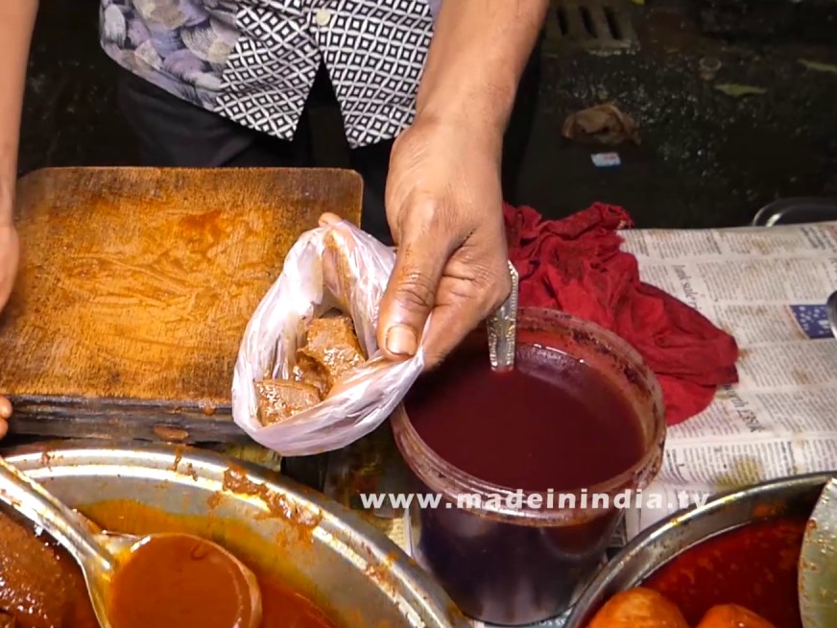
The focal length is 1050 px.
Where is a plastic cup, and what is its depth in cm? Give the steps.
Pixel: (522, 532)
Endpoints: (466, 613), (615, 335)
Span in the image = √((615 - 466)² + (613 - 335)²) = 315 px
True span ≈ 16.9 cm
Distance = focal length × true span / span in the image = 1050 × 16.9 / 315 = 56.3 cm
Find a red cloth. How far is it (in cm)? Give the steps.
Pixel: (619, 301)
Endpoints: (506, 206), (725, 384)
Span in the image = √((725 - 506)² + (384 - 206)²) = 282 px
True span ≈ 19.5 cm
Distance = focal length × true span / span in the image = 1050 × 19.5 / 282 = 72.6 cm
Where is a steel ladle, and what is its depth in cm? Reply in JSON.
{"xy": [26, 502], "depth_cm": 56.8}
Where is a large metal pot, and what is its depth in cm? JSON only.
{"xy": [670, 549], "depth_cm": 53.3}
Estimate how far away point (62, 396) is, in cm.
65.2
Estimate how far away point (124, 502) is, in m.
0.60
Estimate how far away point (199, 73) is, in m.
0.81
